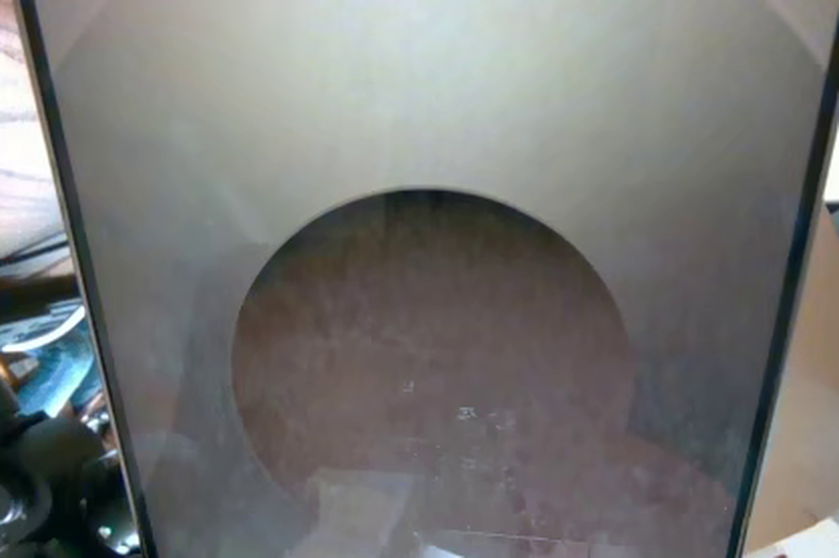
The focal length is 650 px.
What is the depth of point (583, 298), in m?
0.073
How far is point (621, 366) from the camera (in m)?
0.076
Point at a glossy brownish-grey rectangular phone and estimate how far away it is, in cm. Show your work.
Pixel: (442, 211)
Edges: (103, 361), (779, 361)
Span in the image = 779 − 103 = 676 px
Real span ≈ 7.9 cm
Distance from the camera = focal length × real span ÷ span in the image = 650 × 7.9 ÷ 676 = 7.6 cm
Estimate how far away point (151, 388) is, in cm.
7.9
